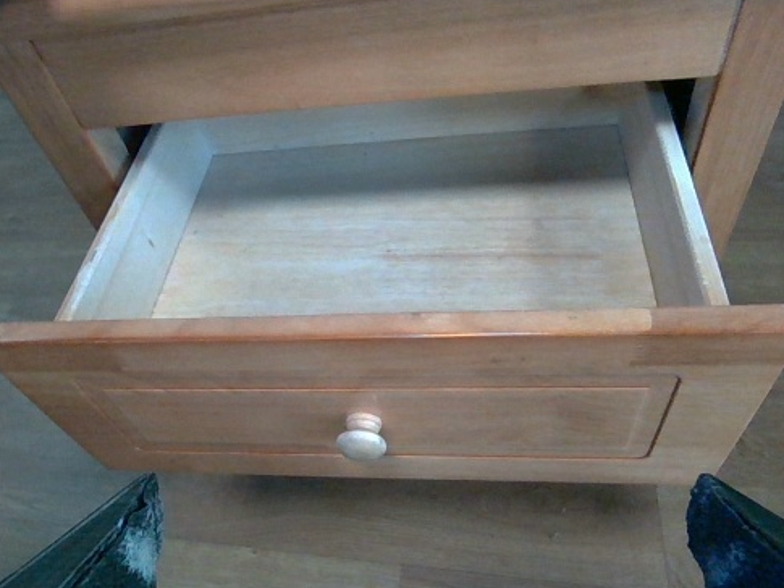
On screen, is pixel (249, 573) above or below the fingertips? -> Below
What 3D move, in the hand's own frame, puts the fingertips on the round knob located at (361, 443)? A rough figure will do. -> Left 8 millimetres, down 130 millimetres, forward 174 millimetres
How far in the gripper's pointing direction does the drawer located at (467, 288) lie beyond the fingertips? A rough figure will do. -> Approx. 304 millimetres
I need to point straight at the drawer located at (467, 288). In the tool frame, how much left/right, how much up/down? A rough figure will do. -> Right 61 millimetres, down 107 millimetres
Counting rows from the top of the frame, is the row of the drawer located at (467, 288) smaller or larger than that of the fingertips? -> Smaller
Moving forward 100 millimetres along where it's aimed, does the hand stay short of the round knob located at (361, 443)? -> Yes
